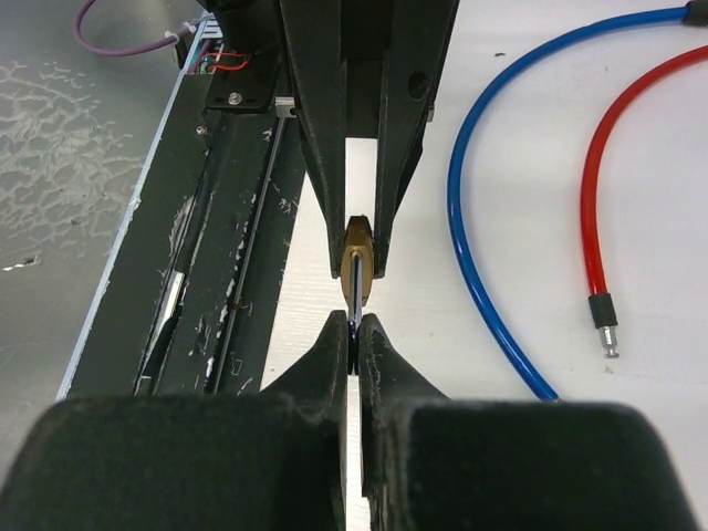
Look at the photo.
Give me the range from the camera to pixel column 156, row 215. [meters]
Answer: Its depth is about 0.420 meters.
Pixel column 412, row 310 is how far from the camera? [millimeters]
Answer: Looks like 360 millimeters.
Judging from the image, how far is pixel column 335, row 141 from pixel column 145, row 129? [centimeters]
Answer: ~38.5 centimeters
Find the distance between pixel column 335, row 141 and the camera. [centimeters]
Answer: I'd estimate 16.9 centimeters.
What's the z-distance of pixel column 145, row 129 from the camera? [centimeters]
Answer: It's 46.7 centimeters away.
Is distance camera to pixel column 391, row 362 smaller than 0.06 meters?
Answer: No.
